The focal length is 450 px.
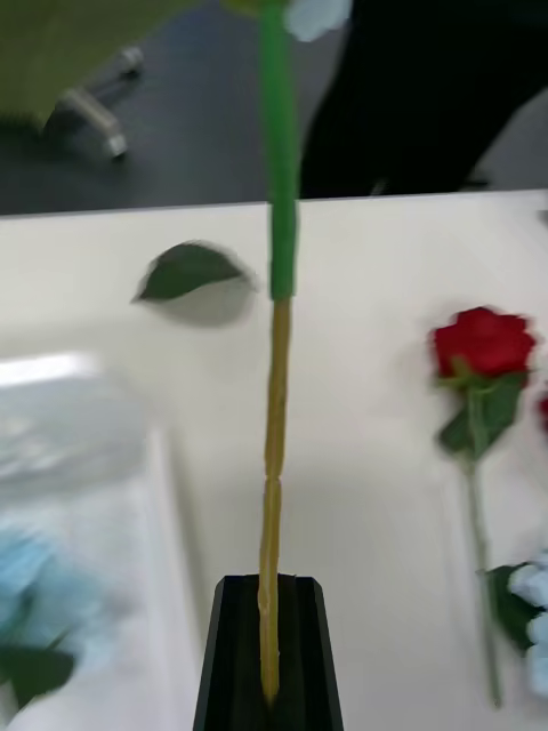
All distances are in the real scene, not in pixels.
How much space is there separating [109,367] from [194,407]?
7.8cm

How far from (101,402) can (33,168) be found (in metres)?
1.373

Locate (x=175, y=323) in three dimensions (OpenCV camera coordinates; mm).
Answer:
(-85, -37, 394)

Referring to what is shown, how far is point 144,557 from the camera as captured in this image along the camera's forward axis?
12.14 inches

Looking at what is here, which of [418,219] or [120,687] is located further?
[418,219]

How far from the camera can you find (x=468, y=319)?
387 millimetres

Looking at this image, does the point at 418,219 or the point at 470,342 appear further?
the point at 418,219

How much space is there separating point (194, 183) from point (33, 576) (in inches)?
54.00

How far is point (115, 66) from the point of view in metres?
1.548

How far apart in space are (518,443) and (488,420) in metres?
0.066

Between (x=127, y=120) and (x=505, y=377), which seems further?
(x=127, y=120)

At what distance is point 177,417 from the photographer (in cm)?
36.2

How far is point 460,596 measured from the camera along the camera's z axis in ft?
1.150

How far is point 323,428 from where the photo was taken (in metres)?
0.383

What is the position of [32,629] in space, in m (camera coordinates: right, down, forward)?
(-0.125, 0.139, 0.232)

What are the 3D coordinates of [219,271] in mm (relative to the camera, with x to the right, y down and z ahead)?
(-46, -85, 402)

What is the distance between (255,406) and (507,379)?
21.5 centimetres

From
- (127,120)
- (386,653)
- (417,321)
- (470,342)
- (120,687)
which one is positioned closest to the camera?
(120,687)

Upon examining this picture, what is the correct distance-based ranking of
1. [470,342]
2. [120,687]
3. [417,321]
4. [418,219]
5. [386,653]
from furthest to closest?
1. [418,219]
2. [417,321]
3. [470,342]
4. [386,653]
5. [120,687]

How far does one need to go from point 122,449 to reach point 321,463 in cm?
15.8

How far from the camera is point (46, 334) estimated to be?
369mm

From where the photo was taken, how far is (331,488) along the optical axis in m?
0.365

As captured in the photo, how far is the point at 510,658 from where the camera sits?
1.114 ft
